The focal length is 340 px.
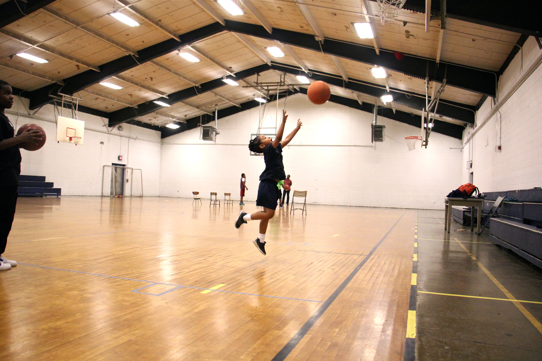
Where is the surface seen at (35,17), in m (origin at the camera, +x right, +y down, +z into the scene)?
(-7.85, -5.46, 11.34)

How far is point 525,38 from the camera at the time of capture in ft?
24.9

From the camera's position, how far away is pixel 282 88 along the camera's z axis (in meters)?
20.8

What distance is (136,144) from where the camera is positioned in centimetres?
2427

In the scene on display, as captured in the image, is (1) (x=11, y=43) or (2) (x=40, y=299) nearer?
(2) (x=40, y=299)

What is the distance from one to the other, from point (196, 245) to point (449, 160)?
59.9 ft

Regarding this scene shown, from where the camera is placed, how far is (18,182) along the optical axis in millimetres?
3395

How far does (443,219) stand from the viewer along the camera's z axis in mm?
13227

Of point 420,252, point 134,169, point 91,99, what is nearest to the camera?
point 420,252

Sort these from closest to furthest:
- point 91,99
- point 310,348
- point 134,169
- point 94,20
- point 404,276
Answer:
point 310,348
point 404,276
point 94,20
point 91,99
point 134,169

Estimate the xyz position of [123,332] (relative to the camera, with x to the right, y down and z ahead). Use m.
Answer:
(-0.87, 0.90, 2.01)

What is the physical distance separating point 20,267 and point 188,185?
72.9 feet

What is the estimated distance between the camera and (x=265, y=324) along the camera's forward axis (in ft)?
7.27

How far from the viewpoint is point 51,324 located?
2082 millimetres

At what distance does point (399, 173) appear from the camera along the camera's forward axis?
2036cm

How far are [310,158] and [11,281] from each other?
19874 millimetres

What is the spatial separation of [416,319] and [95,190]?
73.7 ft

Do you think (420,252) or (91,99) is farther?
(91,99)

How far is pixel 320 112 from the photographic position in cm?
2202

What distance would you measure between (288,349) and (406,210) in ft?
59.7

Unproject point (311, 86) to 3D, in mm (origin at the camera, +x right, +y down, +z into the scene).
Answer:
(645, -1496, 5375)

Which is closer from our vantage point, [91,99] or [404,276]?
[404,276]

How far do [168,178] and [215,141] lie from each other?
517cm
